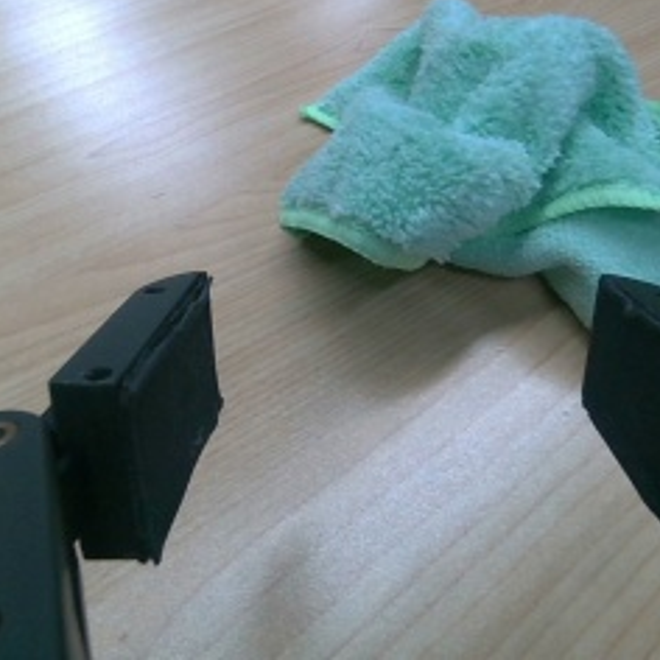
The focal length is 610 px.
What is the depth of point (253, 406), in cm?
16.3
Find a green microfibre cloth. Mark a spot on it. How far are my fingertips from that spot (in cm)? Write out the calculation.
Where the fingertips would meet: pixel (418, 359), depth ≈ 11.2 cm
Green microfibre cloth: pixel (504, 166), depth ≈ 14.4 cm
Ahead = object depth - fingertip depth = 14.4 - 11.2 = 3.2 cm
Right of the fingertips ≈ 2.4 cm
Down from the fingertips ≈ -4.4 cm
Distance = √(ahead² + right² + down²) = √(3.2² + 2.4² + (-4.4)²) = 5.9 cm
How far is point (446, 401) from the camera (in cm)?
16.5
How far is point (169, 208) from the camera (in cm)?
21.0
